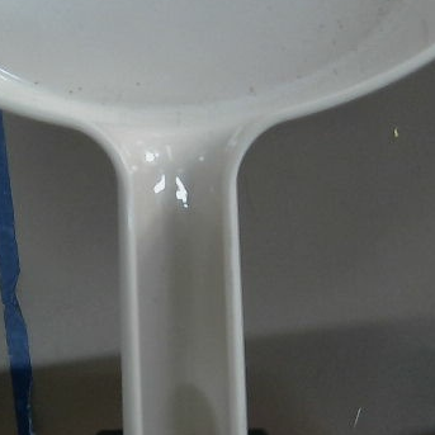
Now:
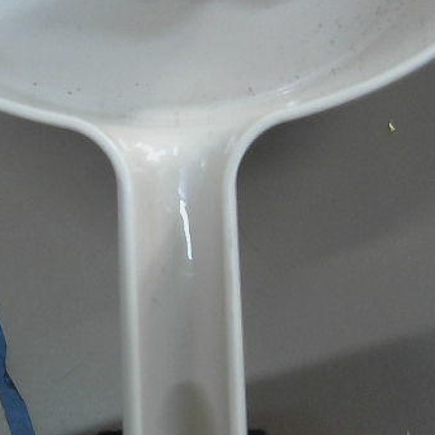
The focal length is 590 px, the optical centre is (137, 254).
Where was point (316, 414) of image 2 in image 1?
[284, 378]
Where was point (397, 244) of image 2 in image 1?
[382, 238]
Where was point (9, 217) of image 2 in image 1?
[45, 153]
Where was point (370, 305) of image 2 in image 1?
[349, 288]
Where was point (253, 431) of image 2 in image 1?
on the gripper
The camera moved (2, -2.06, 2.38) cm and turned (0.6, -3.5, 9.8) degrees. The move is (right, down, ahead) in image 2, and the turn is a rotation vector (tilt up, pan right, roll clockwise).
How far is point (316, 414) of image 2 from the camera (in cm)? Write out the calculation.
Same point in image 1: (284, 378)
Lens distortion: small
Without the rotation = (284, 378) rotated by (-0.6, 3.5, -9.8) degrees = (343, 356)
Disparity in y = 356 - 414 = -58 px
Pixels from centre = 356 - 254 = 102 px
Depth = (focal length * move down - pixels from centre * move ahead) / disparity = (590 * (-2.06) - 102 * 2.38) / (-58) = (-1215.4 - 242.76) / (-58) = -1458.16 / (-58) = 25.1 cm
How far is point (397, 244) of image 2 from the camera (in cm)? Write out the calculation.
Same point in image 1: (382, 238)
Lens distortion: small
Without the rotation = (382, 238) rotated by (-0.6, 3.5, -9.8) degrees = (419, 198)
Disparity in y = 198 - 244 = -46 px
Pixels from centre = 198 - 254 = -56 px
Depth = (focal length * move down - pixels from centre * move ahead) / disparity = (590 * (-2.06) - (-56) * 2.38) / (-46) = (-1215.4 - (-133.28)) / (-46) = -1082.12 / (-46) = 23.5 cm
